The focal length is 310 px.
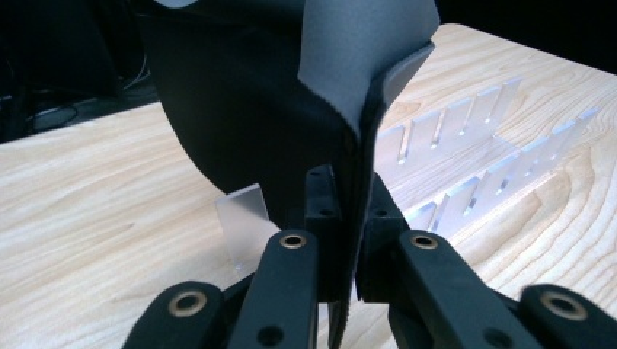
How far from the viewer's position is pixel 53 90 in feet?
5.016

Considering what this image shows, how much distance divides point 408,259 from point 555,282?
21.4 cm

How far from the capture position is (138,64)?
1566 mm

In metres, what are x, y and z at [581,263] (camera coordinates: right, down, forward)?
(0.195, 0.063, 0.224)

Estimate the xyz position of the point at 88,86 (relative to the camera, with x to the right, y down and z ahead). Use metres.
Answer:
(-0.966, -0.392, 1.355)

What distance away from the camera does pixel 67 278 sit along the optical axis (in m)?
0.209

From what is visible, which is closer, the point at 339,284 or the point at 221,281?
the point at 339,284

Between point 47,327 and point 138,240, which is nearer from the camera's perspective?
point 47,327

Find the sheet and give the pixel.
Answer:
[255, 93]

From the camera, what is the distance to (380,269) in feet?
0.261

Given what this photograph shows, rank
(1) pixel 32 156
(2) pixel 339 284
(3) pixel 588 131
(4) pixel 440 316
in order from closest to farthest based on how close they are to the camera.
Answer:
(4) pixel 440 316 → (2) pixel 339 284 → (1) pixel 32 156 → (3) pixel 588 131

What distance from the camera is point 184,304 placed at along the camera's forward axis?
57 mm

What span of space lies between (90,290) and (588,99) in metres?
0.557

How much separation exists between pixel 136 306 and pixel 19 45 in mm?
1618

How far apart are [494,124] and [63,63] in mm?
1608

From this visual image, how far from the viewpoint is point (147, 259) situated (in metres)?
0.221

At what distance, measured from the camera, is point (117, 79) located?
1.340m

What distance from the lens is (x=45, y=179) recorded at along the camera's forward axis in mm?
276
